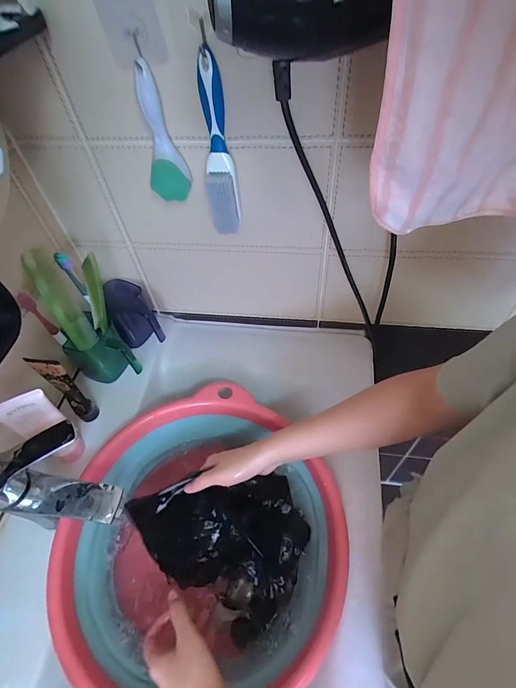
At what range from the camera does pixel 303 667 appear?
37.2 cm

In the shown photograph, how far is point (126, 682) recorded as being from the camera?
382 millimetres

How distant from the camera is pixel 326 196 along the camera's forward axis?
0.45 m

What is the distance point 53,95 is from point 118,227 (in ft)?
0.56

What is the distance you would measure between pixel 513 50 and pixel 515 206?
0.13m

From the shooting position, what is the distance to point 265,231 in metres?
0.50

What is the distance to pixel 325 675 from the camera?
1.240 ft

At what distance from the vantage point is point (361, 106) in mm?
351

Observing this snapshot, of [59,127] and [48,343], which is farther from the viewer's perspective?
[48,343]

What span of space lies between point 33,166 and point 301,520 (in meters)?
0.60

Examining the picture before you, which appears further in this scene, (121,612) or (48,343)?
(48,343)

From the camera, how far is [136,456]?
527mm

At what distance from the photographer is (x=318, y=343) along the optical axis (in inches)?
25.26

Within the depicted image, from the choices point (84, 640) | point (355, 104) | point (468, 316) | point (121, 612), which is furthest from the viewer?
point (468, 316)

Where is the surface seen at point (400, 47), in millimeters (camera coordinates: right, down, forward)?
(72, -150, 178)

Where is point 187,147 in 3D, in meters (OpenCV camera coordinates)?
(-0.083, -0.233, 0.418)

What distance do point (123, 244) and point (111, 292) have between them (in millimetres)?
107

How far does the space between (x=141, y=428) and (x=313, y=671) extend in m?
0.35

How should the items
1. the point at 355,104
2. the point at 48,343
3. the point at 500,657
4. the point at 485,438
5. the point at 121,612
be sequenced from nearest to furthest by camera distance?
the point at 500,657 → the point at 485,438 → the point at 355,104 → the point at 121,612 → the point at 48,343

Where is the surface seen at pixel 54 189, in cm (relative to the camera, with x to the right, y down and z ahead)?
(-28.3, -21.5, 48.8)

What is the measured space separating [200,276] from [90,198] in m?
0.19

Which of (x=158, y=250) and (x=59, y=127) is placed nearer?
(x=59, y=127)

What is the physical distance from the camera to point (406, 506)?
437 mm
